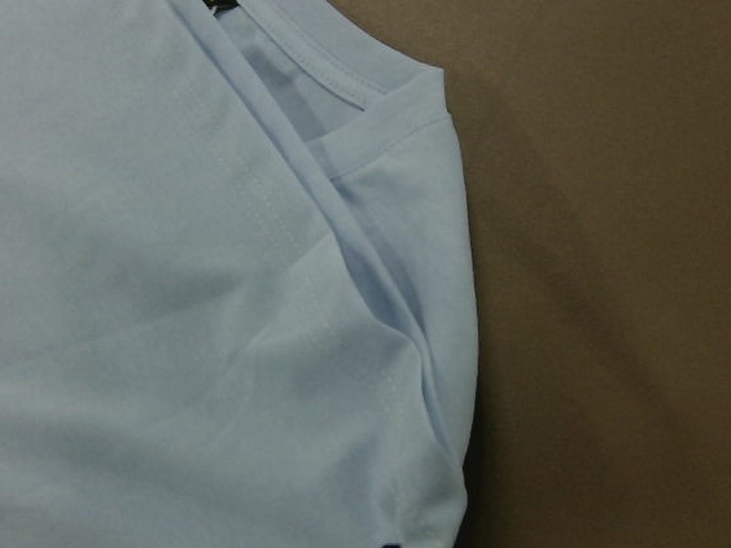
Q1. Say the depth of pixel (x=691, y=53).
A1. 0.202 m or so.

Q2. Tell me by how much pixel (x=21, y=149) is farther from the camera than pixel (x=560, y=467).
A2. Close to 0.044 m.

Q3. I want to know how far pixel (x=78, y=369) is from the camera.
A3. Looks like 0.213 m.

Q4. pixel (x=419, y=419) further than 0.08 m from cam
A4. yes

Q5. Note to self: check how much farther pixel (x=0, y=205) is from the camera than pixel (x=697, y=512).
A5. I'd say 0.049 m.

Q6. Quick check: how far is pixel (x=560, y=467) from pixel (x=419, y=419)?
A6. Around 0.048 m.

